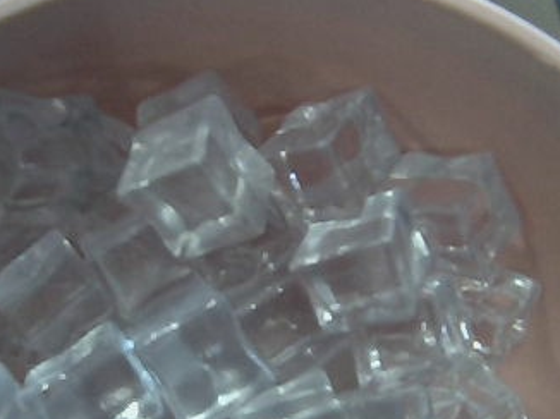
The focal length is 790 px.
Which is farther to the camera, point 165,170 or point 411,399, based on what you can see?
point 411,399

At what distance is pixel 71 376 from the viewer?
0.160 meters

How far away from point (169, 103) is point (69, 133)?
0.023 m

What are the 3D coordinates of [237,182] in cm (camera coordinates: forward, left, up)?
(16.5, 0.9, 0.5)

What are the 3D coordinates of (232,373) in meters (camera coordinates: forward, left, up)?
(0.170, 0.010, -0.035)

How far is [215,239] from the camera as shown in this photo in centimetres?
16.7

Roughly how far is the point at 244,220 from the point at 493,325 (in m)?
0.069

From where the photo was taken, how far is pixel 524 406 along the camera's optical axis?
20.5 centimetres

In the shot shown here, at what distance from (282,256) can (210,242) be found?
17 millimetres

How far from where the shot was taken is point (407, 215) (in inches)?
7.13

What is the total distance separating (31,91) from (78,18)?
25 mm

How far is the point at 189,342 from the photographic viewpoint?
6.59 inches

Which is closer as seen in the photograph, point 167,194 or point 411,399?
point 167,194

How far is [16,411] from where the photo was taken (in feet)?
0.512

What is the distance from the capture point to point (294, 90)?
6.99 inches

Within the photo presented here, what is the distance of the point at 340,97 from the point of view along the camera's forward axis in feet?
0.594

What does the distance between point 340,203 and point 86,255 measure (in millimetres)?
57

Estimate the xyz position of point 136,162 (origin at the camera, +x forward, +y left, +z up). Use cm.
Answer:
(16.0, 2.9, 1.0)

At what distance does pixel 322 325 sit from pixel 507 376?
0.191 feet

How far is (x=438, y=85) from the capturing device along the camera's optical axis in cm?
16.6
